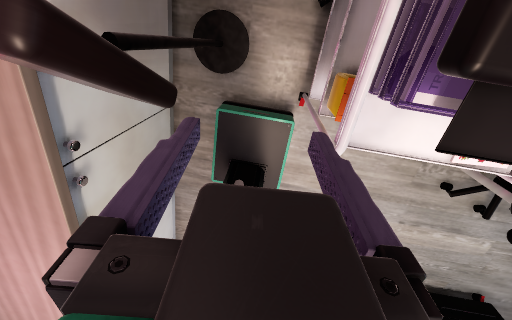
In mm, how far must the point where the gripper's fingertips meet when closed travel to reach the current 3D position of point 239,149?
1046

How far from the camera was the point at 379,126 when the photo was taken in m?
0.578

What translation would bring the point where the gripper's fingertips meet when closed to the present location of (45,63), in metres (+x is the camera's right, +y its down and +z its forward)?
(-0.202, -0.074, 0.050)

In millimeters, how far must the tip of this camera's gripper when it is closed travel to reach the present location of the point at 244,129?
999

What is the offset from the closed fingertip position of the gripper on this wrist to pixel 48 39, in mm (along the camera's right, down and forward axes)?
(-188, -91, 38)

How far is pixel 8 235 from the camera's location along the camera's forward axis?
65.8 cm

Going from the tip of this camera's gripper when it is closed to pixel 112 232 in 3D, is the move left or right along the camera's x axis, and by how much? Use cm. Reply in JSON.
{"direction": "left", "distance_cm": 4.4}

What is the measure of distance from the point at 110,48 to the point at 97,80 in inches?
1.73

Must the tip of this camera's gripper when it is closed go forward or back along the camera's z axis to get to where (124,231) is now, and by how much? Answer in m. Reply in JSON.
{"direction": "back", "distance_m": 0.092}

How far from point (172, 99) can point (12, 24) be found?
0.339 metres

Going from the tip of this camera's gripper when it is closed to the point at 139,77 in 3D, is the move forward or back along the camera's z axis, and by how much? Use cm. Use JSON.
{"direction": "forward", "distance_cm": 19.9}

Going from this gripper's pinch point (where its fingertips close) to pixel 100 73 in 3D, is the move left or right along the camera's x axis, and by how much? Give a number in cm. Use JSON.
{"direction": "left", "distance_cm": 19.2}

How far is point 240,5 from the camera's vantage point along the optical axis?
1121mm

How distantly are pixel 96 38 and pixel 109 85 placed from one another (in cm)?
6.5

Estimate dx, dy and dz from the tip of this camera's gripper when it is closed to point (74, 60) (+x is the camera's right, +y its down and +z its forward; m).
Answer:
(-0.191, -0.086, 0.071)

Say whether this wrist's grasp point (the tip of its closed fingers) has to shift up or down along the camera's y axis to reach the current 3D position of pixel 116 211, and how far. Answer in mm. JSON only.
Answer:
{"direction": "down", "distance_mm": 37}

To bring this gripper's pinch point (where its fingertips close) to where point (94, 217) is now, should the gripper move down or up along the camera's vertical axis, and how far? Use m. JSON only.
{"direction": "down", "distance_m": 0.037}

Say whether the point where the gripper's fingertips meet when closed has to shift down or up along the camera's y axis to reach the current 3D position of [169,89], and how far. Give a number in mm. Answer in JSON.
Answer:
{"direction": "up", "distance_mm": 134}

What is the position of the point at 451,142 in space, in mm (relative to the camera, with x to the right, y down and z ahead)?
(317, -28, 369)

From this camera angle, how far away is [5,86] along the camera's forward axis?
1.480ft
